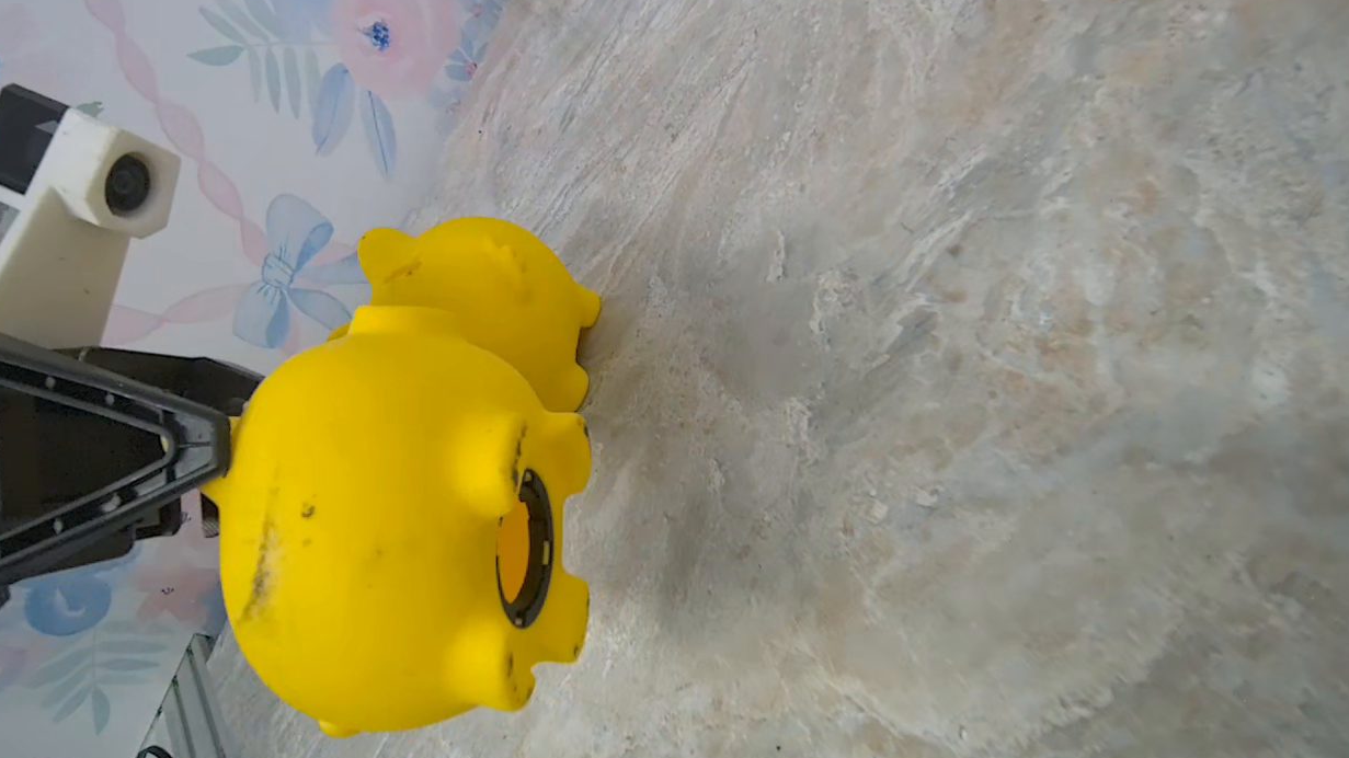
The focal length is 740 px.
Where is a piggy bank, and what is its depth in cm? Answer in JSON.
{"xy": [399, 590], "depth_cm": 18.4}
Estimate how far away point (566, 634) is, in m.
0.217
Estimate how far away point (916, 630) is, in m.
0.219
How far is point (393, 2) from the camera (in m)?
0.771
